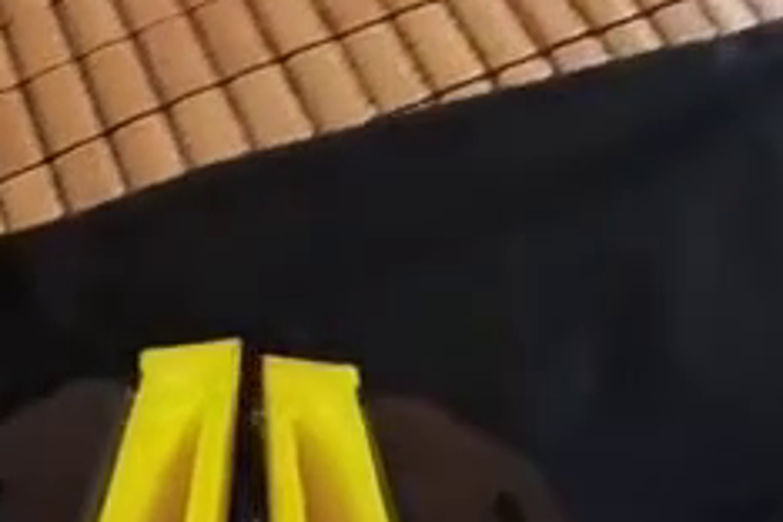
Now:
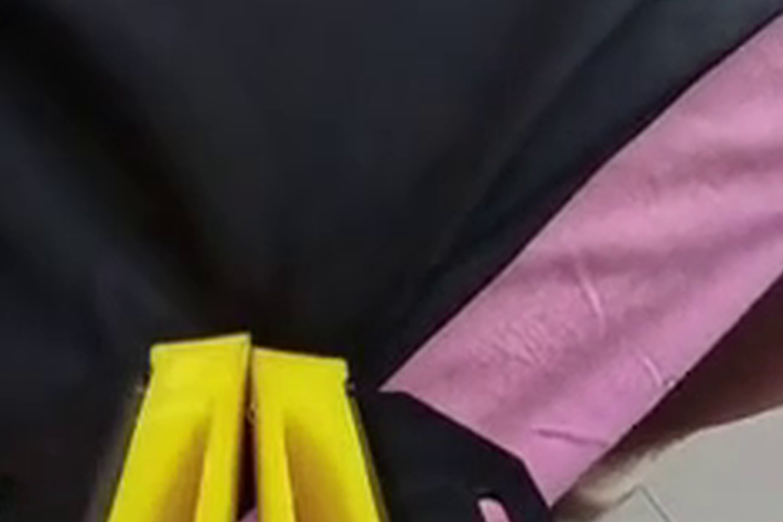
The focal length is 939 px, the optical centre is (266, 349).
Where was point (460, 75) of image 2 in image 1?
out of view
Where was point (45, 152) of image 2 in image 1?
out of view
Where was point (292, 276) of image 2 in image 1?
out of view
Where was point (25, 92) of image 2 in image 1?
out of view
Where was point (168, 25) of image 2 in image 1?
out of view
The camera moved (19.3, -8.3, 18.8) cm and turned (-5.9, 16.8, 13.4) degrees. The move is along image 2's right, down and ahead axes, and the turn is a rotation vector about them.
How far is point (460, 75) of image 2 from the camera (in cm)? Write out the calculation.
In image 1: out of view, so can't triangulate
Depth ~ 22.3 cm
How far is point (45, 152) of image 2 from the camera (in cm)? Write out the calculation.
In image 1: out of view, so can't triangulate
Depth ~ 20.3 cm
